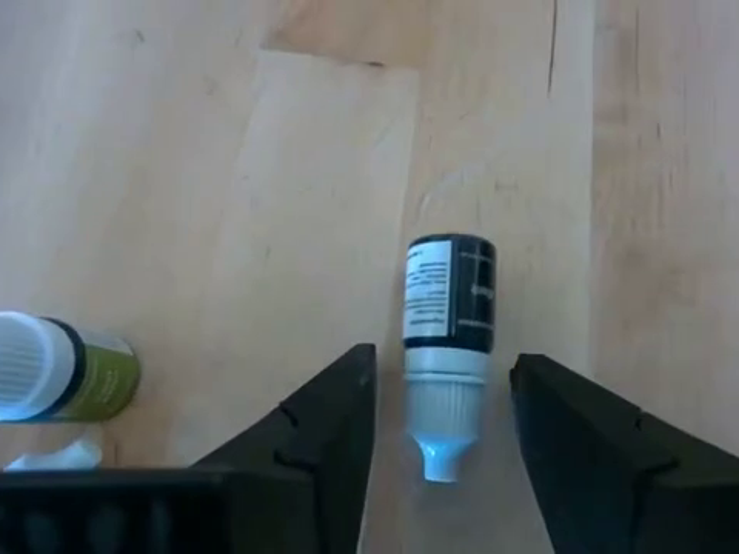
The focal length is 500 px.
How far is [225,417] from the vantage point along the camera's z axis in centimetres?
11.4

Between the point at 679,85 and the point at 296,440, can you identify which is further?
the point at 679,85

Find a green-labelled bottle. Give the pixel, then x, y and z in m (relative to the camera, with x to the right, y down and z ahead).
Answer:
(22,370), at (-0.055, 0.015, 0.083)

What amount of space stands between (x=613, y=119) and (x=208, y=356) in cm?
12.6

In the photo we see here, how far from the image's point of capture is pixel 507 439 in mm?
113

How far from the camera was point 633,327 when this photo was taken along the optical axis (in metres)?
0.121

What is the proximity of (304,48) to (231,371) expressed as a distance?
92 mm

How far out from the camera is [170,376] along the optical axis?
117 millimetres

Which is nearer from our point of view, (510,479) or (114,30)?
(510,479)

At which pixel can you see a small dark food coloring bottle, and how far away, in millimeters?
(447, 308), 100 millimeters

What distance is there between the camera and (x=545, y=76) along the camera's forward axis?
0.464 ft

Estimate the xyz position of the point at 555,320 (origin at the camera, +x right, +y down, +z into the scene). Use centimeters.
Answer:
(4.6, 1.1, 12.1)

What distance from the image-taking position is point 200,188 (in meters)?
0.131

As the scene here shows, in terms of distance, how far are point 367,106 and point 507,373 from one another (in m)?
0.080

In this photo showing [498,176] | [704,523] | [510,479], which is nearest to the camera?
[704,523]

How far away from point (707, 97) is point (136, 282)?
6.53 inches

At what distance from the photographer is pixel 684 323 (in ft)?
0.397

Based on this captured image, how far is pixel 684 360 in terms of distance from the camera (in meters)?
0.118

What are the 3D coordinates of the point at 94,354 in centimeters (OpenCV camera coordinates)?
(-5.3, 1.5, 9.9)
